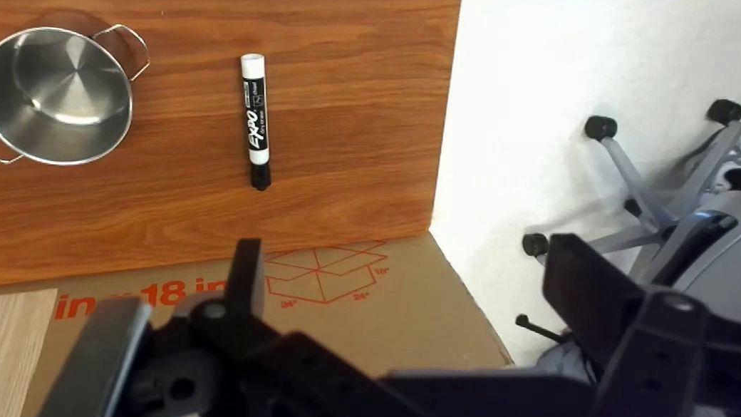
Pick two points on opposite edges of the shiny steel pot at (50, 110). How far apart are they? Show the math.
Actual span ≈ 10.1 cm
Edge pixels: (38, 162), (71, 31)
Apparent span = √((71 − 38)² + (162 − 31)²) = 135 px
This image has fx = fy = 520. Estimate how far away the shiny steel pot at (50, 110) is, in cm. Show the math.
Depth = focal length × actual span / apparent span = 520 × 10.1 / 135 = 38.9 cm
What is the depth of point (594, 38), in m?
1.133
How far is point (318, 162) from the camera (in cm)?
47.8
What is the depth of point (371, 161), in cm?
48.8
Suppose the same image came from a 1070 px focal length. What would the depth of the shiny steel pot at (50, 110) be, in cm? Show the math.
Depth = focal length × actual span / apparent span = 1070 × 10.1 / 135 = 80.1 cm
